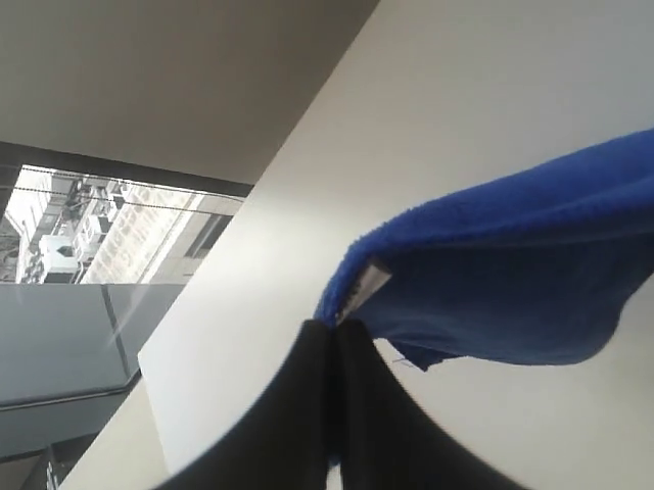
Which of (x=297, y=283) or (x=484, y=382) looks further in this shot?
(x=297, y=283)

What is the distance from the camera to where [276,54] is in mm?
966

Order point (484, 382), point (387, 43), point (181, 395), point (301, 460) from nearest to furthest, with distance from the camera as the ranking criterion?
point (301, 460), point (484, 382), point (387, 43), point (181, 395)

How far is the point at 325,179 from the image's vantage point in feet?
2.093

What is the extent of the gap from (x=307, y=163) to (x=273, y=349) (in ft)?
0.821

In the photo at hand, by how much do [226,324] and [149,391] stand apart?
0.848ft

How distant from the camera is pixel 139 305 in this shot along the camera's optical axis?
236.6cm

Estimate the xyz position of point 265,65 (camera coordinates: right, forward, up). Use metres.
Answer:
(-0.117, 0.984, 0.305)

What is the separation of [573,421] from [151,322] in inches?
85.70

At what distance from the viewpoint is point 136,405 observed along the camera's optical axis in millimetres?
939

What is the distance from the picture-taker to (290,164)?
69.2cm

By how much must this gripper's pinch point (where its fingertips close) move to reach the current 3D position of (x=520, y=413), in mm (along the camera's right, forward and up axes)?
(162, 306, -129)

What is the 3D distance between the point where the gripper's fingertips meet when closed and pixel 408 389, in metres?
0.419

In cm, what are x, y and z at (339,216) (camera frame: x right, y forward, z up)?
(1.7, 61.1, 0.6)

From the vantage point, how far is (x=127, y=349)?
2368mm

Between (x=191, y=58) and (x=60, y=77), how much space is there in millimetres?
218

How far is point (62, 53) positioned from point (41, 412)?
1.840 metres

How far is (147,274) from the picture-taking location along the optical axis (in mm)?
2084

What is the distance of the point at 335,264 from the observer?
23.82 inches

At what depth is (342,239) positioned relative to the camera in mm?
601

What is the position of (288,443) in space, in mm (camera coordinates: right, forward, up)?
(-5, 70, -30)

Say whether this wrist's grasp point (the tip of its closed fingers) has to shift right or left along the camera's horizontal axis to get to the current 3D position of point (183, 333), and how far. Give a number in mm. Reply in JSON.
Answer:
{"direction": "left", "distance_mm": 236}

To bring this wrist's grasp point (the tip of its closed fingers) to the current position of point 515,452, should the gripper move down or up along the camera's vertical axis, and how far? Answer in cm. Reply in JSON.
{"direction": "down", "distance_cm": 16.0}

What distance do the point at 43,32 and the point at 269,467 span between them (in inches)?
34.69

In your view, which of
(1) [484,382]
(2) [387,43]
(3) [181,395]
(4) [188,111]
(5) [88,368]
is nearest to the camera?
(1) [484,382]
